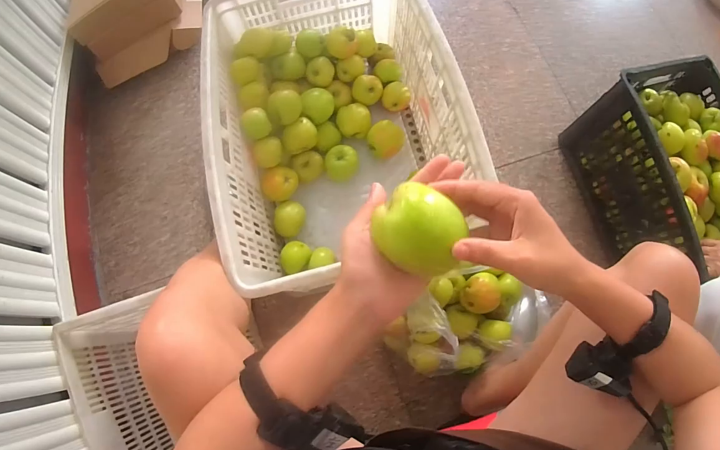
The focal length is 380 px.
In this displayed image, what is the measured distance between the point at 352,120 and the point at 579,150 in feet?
1.62

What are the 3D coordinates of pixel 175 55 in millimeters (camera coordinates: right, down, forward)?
(-500, -446, 863)

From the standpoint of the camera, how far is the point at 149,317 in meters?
0.30

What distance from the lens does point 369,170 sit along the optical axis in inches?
29.68

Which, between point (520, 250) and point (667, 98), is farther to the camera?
point (667, 98)

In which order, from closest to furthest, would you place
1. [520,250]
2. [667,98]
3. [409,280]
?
[520,250], [409,280], [667,98]

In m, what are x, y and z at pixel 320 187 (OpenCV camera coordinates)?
(-0.080, -0.075, 0.772)

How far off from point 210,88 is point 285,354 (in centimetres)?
44.3

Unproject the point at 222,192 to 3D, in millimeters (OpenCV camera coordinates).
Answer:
(-190, -43, 503)

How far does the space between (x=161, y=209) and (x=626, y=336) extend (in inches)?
34.66

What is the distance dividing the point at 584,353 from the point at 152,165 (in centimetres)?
91.7

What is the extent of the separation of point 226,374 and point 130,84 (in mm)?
920

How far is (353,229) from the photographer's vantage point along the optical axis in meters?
0.30

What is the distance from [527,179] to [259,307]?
0.61 meters

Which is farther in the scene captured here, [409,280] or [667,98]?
[667,98]

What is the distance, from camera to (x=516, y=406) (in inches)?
16.71

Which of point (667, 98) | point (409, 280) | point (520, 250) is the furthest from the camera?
point (667, 98)

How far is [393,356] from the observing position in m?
0.71

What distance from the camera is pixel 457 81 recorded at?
505mm

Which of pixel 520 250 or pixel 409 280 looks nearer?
pixel 520 250

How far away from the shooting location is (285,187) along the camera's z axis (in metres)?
0.70

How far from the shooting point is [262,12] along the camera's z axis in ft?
2.07

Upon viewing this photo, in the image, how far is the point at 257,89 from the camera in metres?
0.67
